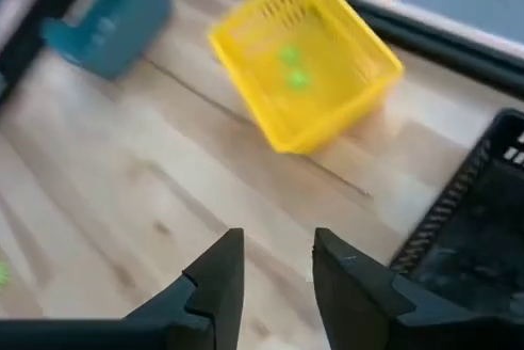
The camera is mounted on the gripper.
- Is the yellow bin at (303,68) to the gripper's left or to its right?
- Going by the photo, right.
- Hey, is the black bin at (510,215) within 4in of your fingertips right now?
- no
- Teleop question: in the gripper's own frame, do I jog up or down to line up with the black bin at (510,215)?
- Move down.
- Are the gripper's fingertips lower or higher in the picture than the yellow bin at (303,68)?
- The gripper's fingertips are lower in the picture.
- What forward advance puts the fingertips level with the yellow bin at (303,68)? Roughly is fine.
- The yellow bin at (303,68) is 11in ahead.
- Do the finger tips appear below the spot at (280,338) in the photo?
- No.
